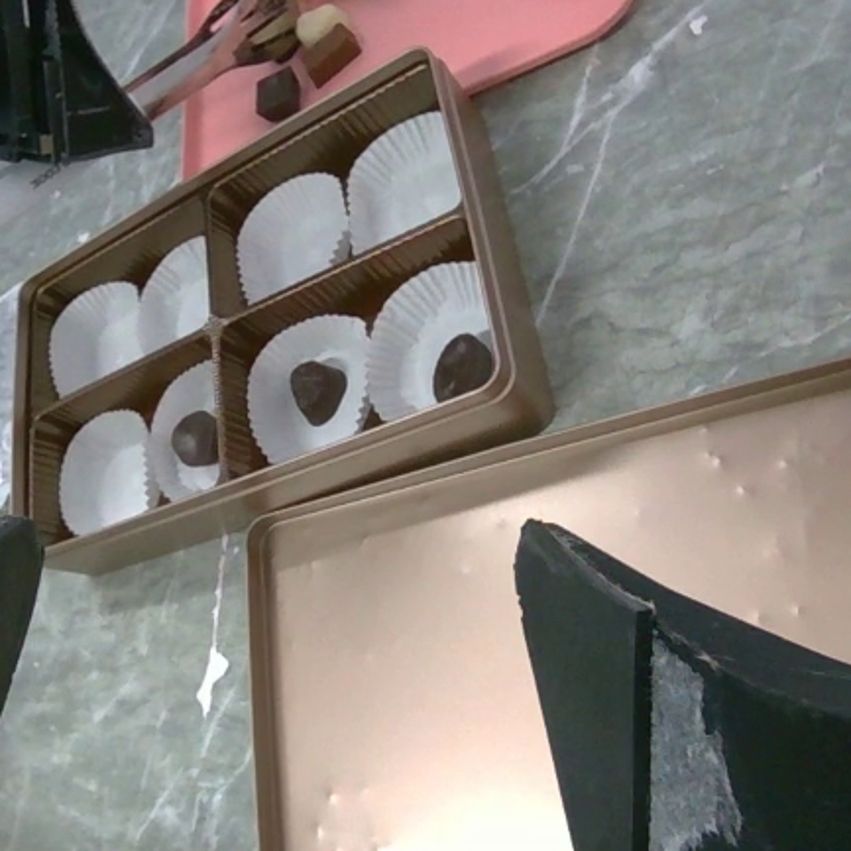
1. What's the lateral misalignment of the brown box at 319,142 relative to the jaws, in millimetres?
right: 10
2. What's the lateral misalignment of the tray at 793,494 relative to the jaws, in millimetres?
right: 194
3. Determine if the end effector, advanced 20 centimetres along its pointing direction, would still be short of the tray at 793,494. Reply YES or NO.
NO
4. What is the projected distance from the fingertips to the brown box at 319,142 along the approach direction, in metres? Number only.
0.355
